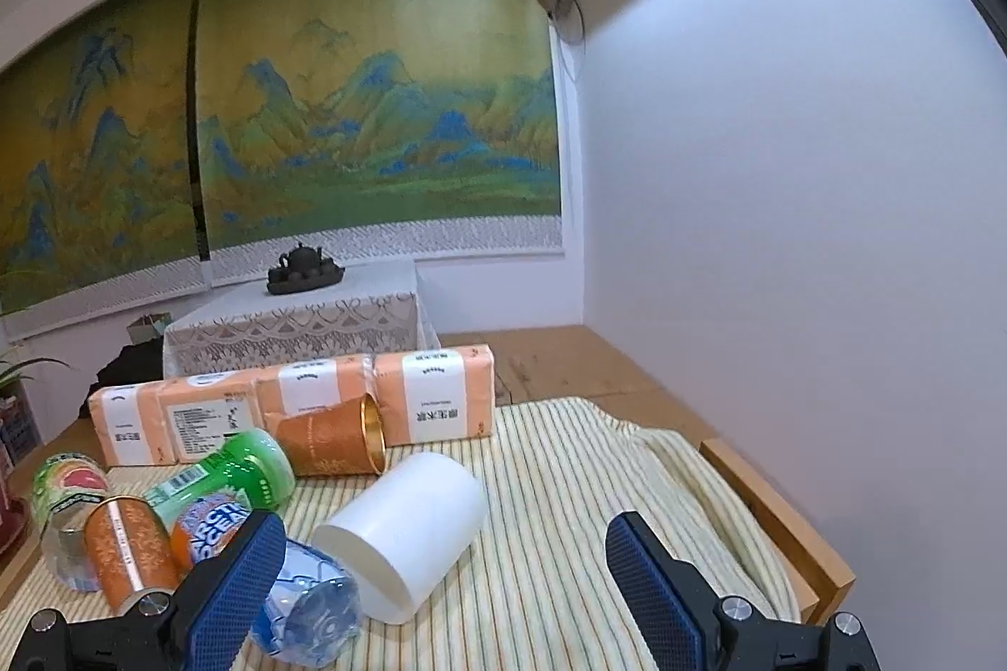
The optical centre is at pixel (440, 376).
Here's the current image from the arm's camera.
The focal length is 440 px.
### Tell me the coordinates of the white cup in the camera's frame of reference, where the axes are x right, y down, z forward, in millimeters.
[-17, 70, 229]

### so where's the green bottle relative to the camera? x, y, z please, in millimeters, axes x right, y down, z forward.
[-147, 57, 306]

